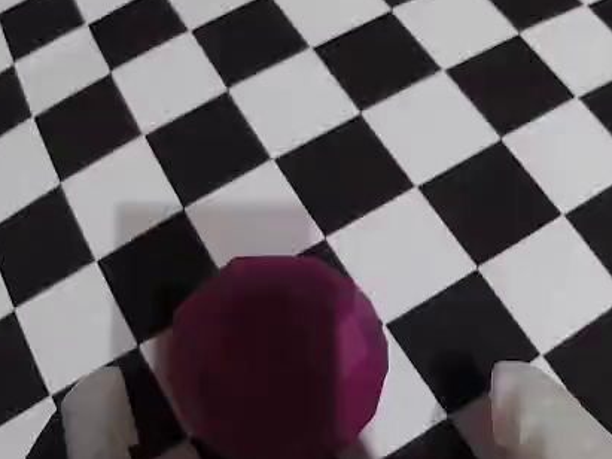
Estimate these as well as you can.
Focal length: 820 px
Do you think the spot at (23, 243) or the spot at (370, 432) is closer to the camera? the spot at (370, 432)
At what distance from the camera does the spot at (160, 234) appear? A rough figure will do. 16 centimetres
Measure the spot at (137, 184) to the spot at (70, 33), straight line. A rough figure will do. 5 centimetres
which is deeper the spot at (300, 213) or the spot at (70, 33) the spot at (70, 33)
